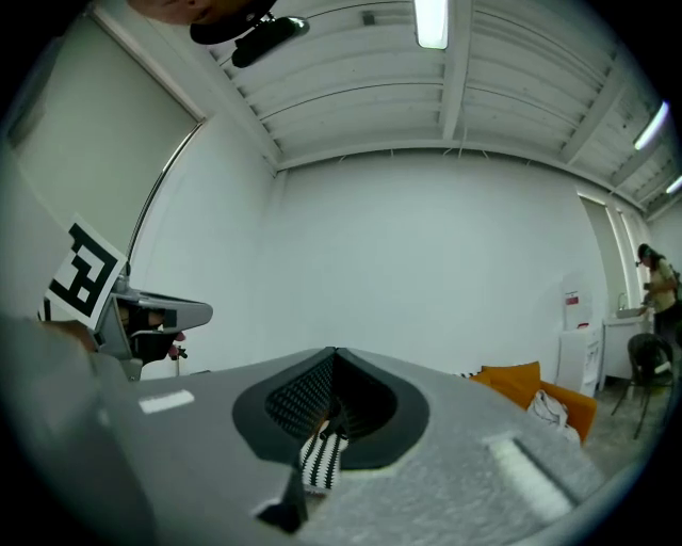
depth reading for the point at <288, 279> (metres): 1.37
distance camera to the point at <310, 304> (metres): 1.26
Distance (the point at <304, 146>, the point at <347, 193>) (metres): 0.84
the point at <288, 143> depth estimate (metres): 1.51
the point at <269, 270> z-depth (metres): 1.45
